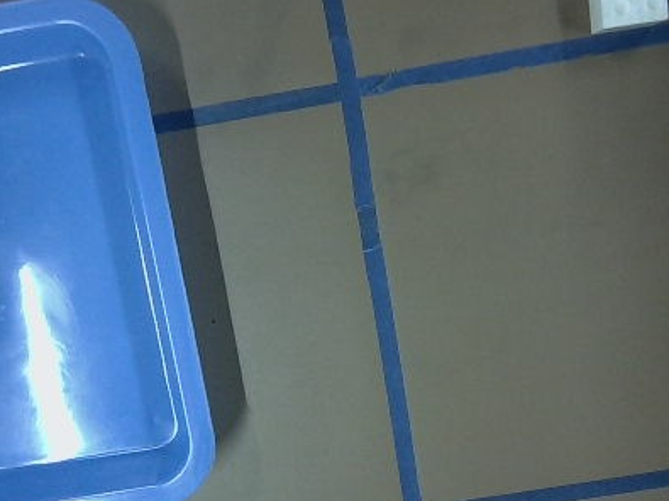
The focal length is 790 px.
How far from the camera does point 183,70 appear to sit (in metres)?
0.41

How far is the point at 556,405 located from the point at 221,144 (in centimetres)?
23.3

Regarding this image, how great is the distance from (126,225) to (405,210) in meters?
0.15

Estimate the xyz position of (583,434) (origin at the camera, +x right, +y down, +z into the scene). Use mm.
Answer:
(139, 103, 440)

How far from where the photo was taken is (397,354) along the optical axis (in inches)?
17.05

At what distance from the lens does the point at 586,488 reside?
1.458ft

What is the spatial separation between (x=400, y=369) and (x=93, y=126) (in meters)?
0.21

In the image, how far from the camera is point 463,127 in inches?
16.36

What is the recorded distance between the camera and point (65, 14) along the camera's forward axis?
1.234 ft

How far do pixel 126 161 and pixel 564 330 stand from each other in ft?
0.83

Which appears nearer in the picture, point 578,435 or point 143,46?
point 143,46

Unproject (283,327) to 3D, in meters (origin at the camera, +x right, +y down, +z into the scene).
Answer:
(-0.028, 0.042, 0.431)

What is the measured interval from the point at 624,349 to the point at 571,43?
0.17 m

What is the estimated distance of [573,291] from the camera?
1.405ft

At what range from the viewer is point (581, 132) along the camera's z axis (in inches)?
16.38

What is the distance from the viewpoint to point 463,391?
43.6 cm

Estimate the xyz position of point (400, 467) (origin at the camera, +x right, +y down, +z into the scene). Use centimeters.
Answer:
(3.7, 12.3, 44.3)

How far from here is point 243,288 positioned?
0.43m

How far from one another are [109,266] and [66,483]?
4.79 inches

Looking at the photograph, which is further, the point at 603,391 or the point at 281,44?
the point at 603,391

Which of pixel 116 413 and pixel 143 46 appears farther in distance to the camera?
pixel 116 413
